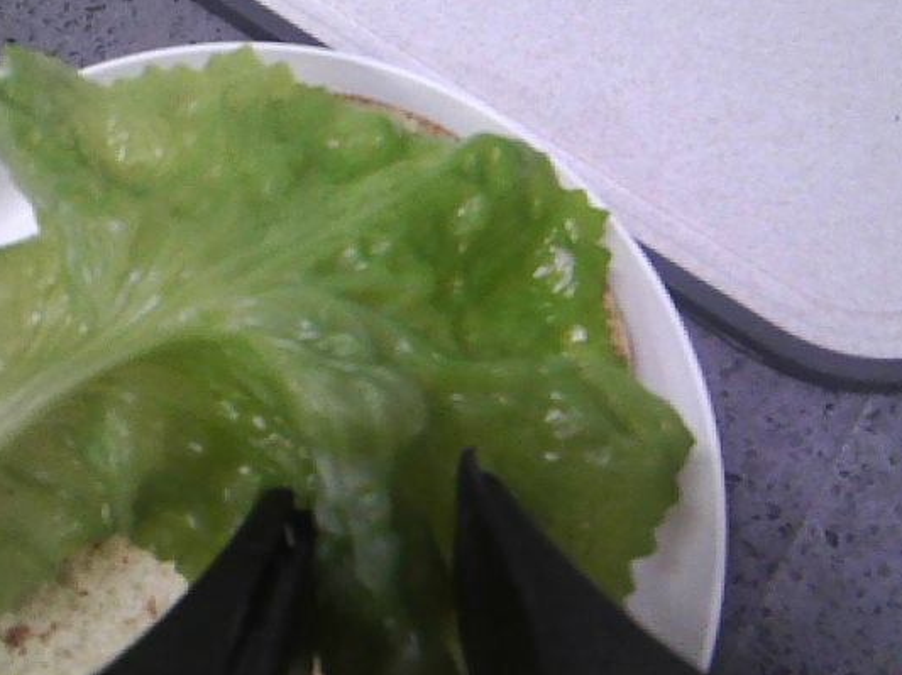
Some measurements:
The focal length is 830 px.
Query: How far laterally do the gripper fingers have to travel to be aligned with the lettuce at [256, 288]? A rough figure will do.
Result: Compared with the fingertips, the lettuce at [256, 288] sits off to the side by 19 mm to the left.
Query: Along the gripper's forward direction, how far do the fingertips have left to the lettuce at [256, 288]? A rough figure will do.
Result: In the pointing direction, the distance still to close between the jaws and the lettuce at [256, 288] is 12 mm.
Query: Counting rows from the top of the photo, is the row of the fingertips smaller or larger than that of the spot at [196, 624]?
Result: The row number is smaller for the fingertips.
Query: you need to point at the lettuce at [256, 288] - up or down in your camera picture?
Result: In the gripper's camera frame, the direction toward the lettuce at [256, 288] is up.
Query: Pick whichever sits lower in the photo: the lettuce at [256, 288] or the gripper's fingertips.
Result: The gripper's fingertips are lower in the photo.
